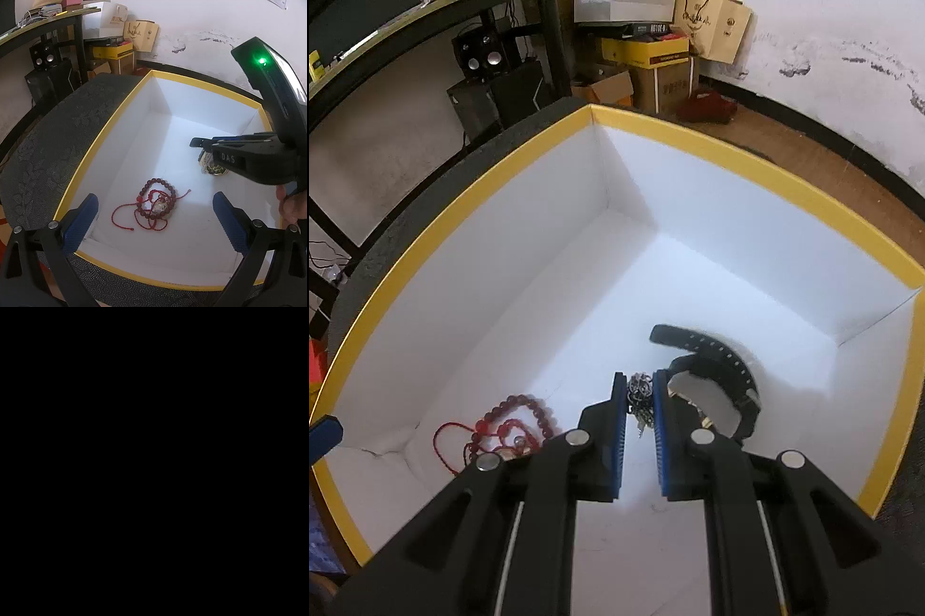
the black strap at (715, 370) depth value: 6.5 inches
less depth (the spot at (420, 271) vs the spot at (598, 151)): the spot at (420, 271)
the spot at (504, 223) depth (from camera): 6.9 inches
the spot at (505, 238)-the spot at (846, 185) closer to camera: the spot at (505, 238)
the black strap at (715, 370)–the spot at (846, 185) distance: 48.6 inches
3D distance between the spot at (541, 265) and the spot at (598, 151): 3.9 inches
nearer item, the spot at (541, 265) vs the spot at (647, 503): the spot at (647, 503)
